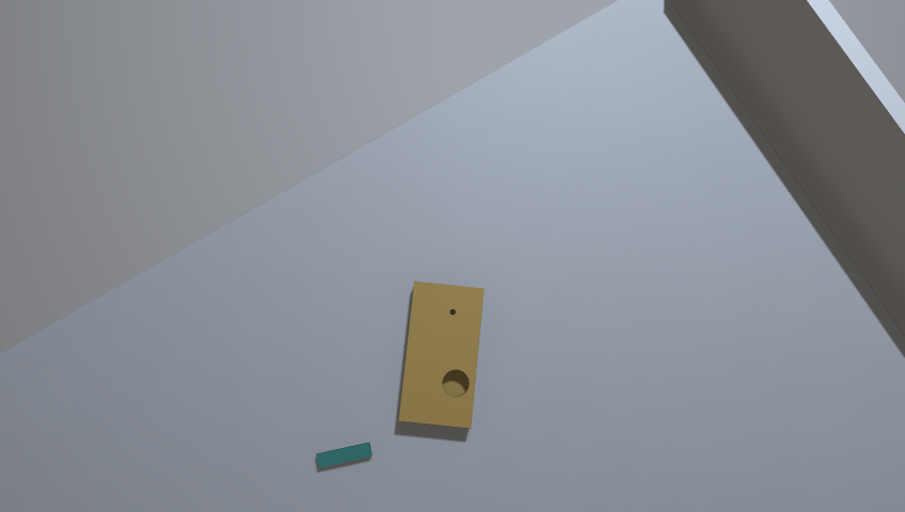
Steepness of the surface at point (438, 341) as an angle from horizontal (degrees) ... 0
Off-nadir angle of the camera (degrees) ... 8
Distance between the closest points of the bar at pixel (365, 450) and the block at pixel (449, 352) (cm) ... 4
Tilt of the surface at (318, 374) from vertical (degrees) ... 90
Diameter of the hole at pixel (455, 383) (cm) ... 3
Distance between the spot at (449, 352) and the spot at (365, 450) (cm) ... 15
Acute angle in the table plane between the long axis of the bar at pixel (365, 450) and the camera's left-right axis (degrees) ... 12
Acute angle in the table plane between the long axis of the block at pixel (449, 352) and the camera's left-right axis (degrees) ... 84
